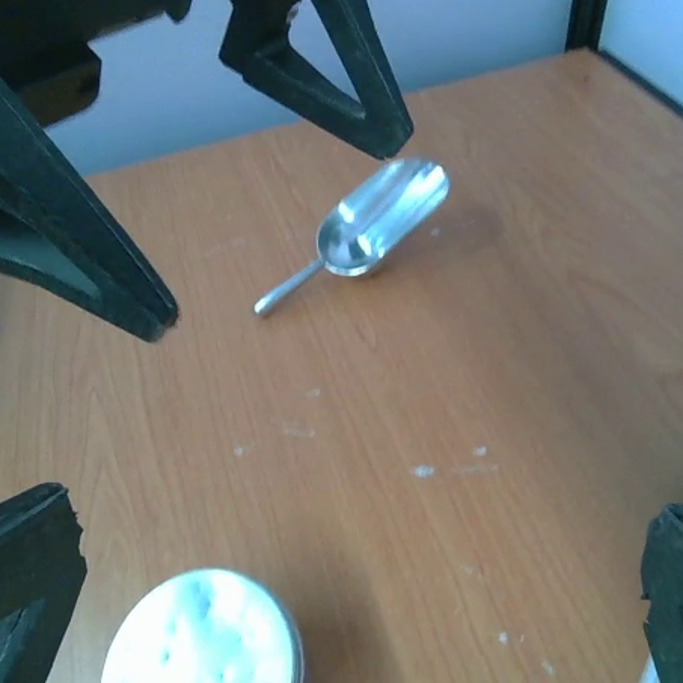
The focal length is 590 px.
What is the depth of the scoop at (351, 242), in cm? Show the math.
Physical size: about 5.6 cm
Edge pixels: (327, 216), (374, 267)
Size in pixels = sqrt((374 - 327)^2 + (267 - 216)^2) = 69 px
Distance = focal length * physical size / size in pixels = 590 * 5.6 / 69 = 47.9 cm
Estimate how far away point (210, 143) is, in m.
0.62
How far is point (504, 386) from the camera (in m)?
0.40
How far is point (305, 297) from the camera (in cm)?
46.8
